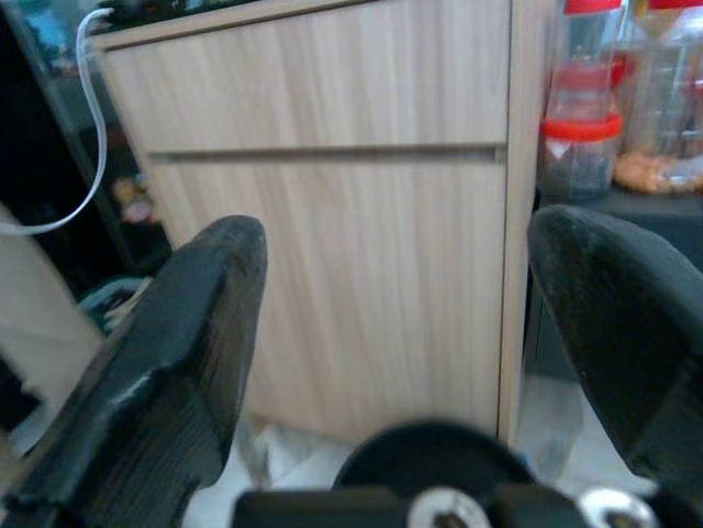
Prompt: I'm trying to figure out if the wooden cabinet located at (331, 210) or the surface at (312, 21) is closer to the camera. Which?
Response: The surface at (312, 21) is closer.

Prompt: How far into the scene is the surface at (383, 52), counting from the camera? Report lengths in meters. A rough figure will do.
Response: Close to 0.42 m.

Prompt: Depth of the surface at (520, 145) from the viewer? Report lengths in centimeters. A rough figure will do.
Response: Somewhere near 42 cm.

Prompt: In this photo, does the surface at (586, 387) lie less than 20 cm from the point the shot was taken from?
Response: Yes.

